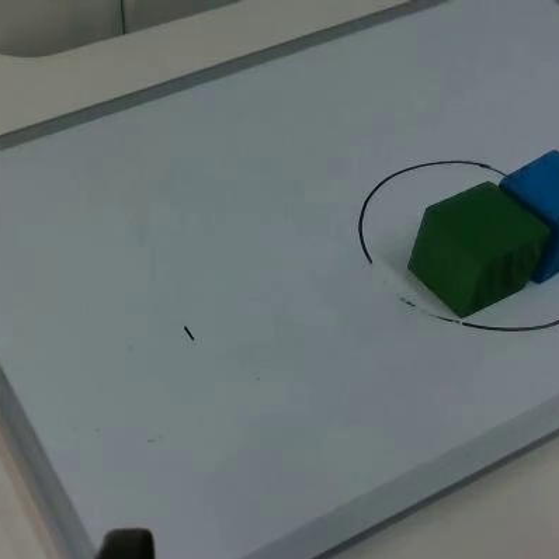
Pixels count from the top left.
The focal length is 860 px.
Please tell me the depth of the whiteboard at column 193, row 350 as seen from the camera. about 0.500 metres
Hey, how wide's the green cube? about 0.075 metres
Depth reading at the green cube? about 0.478 metres
